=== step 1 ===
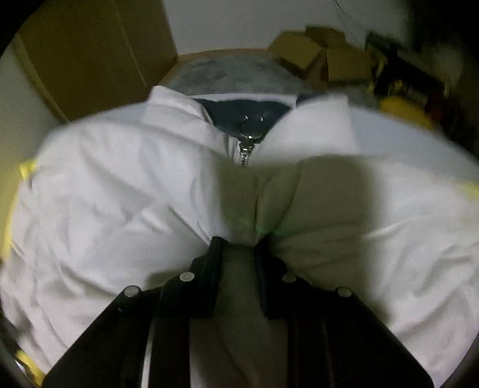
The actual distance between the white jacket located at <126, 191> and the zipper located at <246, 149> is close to 115 mm.
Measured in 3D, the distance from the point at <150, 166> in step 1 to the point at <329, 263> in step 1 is 152 mm.
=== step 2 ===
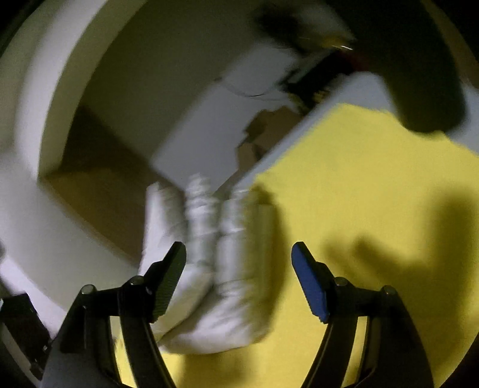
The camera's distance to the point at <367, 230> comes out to 160 mm.
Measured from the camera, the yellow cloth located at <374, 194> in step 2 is 175 mm away.
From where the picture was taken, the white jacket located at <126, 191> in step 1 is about 146 mm away.
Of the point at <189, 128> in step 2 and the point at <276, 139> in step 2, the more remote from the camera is the point at <189, 128> in step 2.
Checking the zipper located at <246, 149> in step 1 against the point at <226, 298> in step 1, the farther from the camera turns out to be the zipper located at <246, 149> in step 1.
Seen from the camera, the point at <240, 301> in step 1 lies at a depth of 82 mm.
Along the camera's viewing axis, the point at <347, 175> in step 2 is 229 mm out.
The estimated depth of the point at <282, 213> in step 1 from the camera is 116 mm.
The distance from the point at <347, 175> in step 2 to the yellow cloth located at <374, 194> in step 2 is 62 mm.
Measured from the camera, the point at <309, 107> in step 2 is 1178 mm away.
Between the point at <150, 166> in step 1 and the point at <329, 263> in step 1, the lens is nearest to the point at <329, 263> in step 1.
